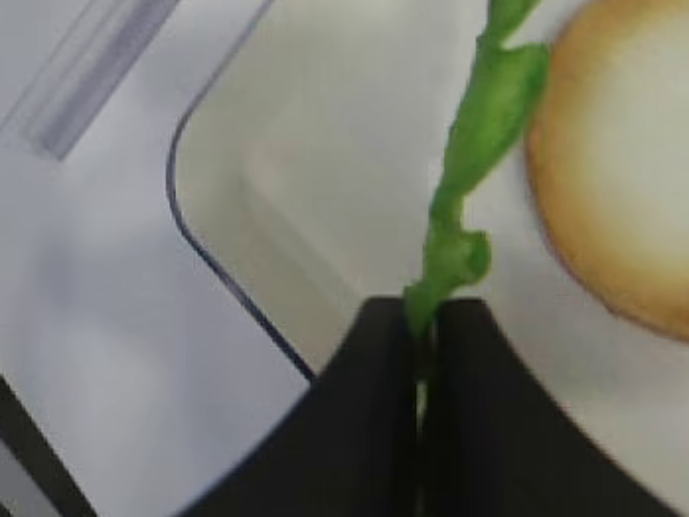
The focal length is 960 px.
- the spot at 83,291 or the spot at 654,89 in front: The spot at 654,89.
- the spot at 478,448 or the spot at 107,314 in front: The spot at 478,448.
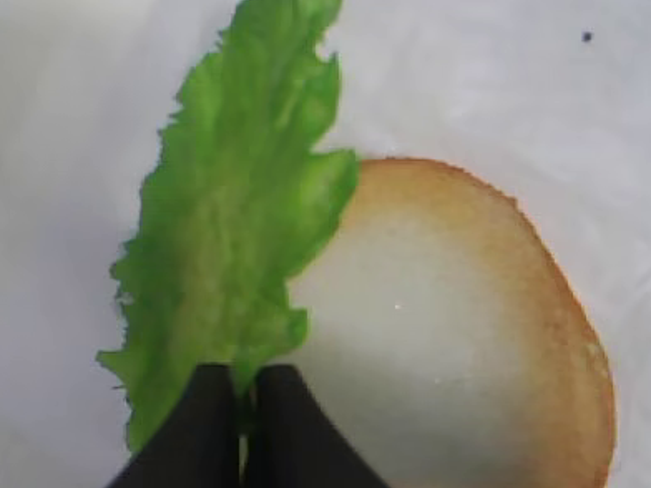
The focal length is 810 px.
- the spot at 542,291 or the spot at 233,311 in front: The spot at 233,311.
- the spot at 391,483 or the spot at 2,442 in front: The spot at 391,483.
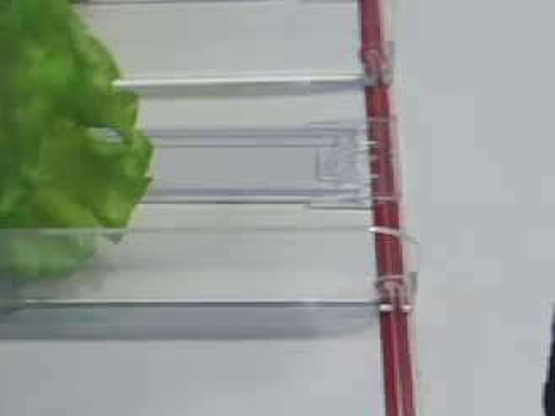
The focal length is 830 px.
- the spot at 521,80 or the spot at 16,211 in front: The spot at 16,211.
- the spot at 431,17 or the spot at 464,284 in front: The spot at 464,284.
